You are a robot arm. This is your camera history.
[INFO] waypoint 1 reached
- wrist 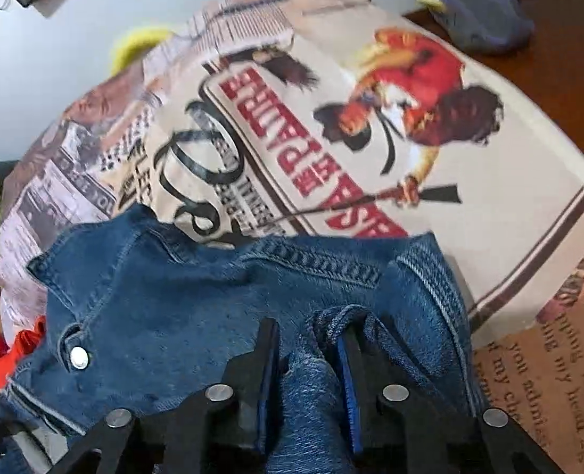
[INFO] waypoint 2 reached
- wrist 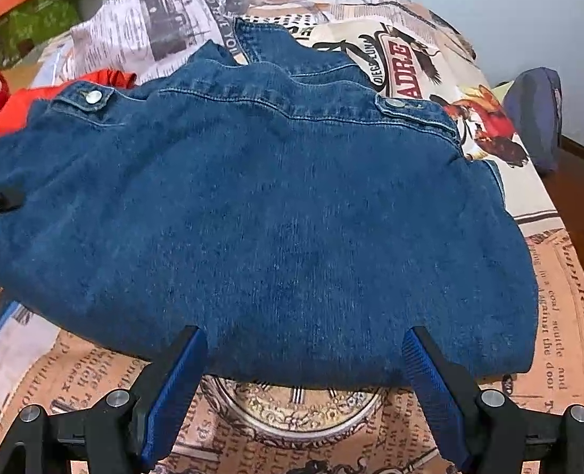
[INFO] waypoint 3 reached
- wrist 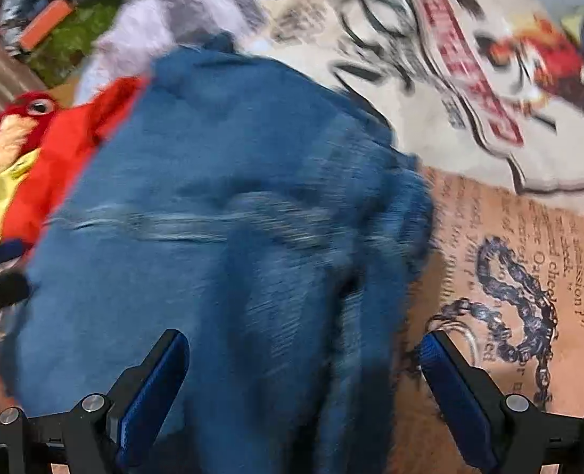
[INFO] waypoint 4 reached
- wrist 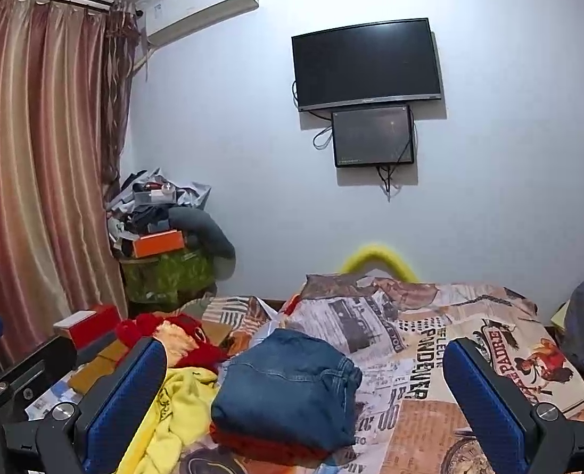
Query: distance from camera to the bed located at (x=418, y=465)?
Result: 35.6 centimetres
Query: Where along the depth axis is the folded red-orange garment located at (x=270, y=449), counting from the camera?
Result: 46.4 centimetres
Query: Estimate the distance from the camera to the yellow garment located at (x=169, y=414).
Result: 50.6 centimetres
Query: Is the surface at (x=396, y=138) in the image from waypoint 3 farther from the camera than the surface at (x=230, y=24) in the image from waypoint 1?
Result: No
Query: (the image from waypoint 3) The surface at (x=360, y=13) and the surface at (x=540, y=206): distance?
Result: 27.0 centimetres
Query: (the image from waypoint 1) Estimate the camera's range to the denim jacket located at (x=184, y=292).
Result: 15.8 centimetres
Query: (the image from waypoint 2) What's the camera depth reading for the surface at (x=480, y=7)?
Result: 90.3 centimetres
